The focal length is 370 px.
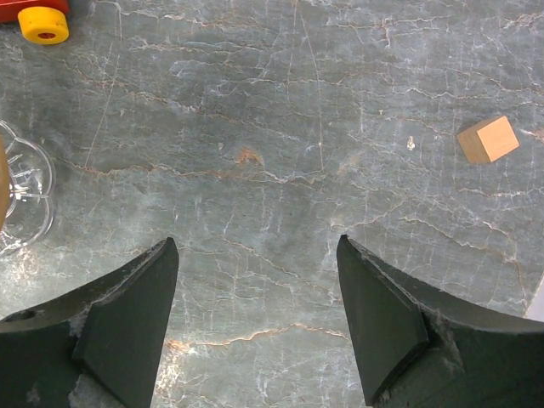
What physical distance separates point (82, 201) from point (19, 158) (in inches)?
2.00

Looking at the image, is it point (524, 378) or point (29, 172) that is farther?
point (29, 172)

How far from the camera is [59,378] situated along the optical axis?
0.203 feet

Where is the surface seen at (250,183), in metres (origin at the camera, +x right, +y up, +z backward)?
(-0.016, 0.015, -0.269)

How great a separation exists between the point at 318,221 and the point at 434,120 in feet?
0.391

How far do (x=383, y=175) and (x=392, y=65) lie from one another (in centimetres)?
8.3

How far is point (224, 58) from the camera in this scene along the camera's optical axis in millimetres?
262

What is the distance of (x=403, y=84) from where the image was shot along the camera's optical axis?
0.280 m

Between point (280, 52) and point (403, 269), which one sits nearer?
point (280, 52)

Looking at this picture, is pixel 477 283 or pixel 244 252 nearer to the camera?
pixel 244 252

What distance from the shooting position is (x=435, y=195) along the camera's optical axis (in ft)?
0.946

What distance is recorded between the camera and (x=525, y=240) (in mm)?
300

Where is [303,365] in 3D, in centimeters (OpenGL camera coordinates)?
(2.4, -12.4, -28.2)

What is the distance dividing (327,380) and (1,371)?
0.895 feet

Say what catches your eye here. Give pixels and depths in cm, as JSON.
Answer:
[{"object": "small wooden cube", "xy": [488, 138], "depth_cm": 26.5}]

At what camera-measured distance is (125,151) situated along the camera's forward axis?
25.7 cm

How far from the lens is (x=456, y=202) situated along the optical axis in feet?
0.954

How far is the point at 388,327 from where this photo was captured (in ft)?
0.301
